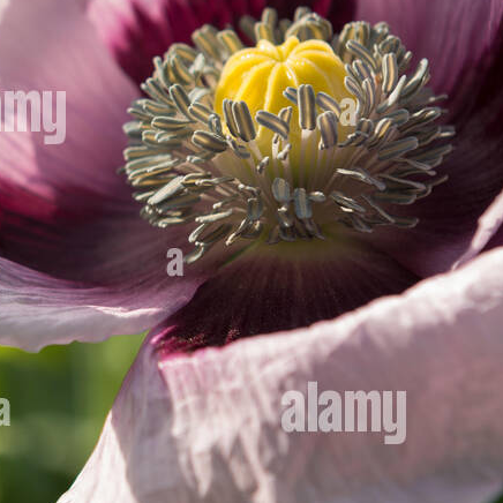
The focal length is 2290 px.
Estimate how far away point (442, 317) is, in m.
0.204
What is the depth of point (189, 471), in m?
0.210
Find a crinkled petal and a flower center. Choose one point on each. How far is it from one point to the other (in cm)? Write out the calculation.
Crinkled petal: at (369, 494), depth ≈ 20.5 cm
Flower center: at (283, 130), depth ≈ 25.6 cm
Gap across the image ≈ 3.3 cm
Depth gap = 25.6 - 20.5 = 5.1 cm
Straight-line distance = sqrt(gap across the image^2 + depth gap^2) = sqrt(3.3^2 + 5.1^2) = 6.1 cm
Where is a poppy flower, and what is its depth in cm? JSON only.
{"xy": [273, 149], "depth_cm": 26.1}
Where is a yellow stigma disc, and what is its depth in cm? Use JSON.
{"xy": [279, 75], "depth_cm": 25.8}
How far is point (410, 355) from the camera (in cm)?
20.4
